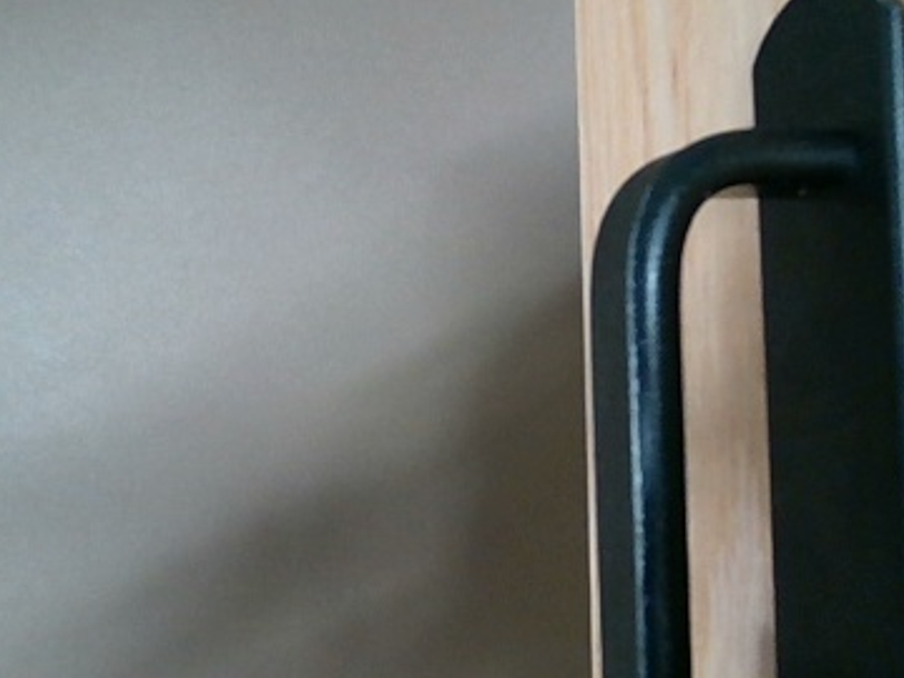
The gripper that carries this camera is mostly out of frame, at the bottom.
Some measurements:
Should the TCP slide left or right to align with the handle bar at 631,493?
Confirmed: right.
